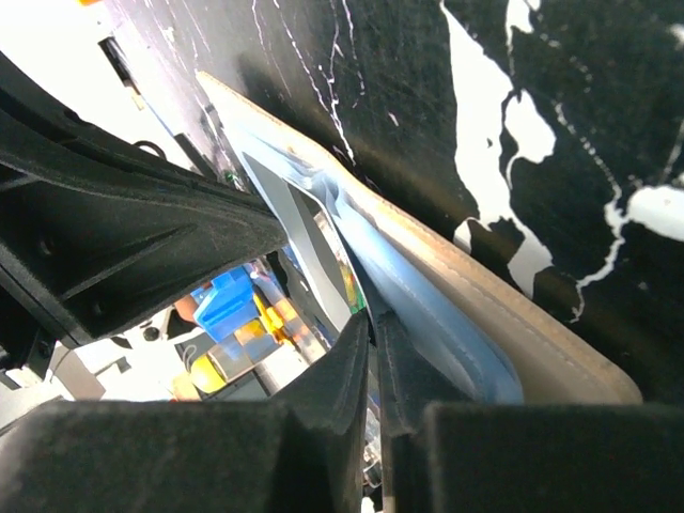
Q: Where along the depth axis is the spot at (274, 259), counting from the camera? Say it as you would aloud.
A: three hundred sixty-seven millimetres
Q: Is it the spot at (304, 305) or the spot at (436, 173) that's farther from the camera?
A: the spot at (304, 305)
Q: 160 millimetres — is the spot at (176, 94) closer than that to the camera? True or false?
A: false
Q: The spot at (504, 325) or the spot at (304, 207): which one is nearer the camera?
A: the spot at (504, 325)
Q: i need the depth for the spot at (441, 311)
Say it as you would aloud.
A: eighty-seven millimetres
